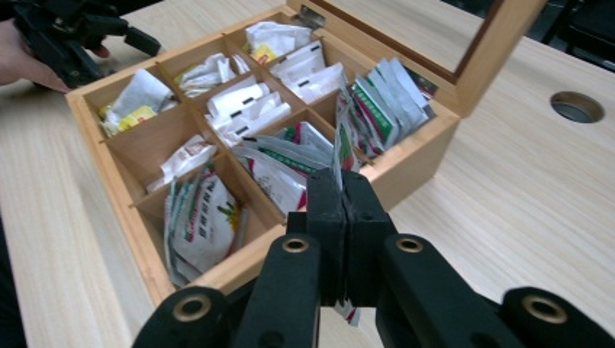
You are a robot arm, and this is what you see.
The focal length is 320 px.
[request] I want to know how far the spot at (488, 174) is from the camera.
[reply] approx. 28.7 centimeters
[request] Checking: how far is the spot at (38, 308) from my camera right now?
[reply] approx. 23.5 centimeters
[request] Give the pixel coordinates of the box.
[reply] (406, 161)
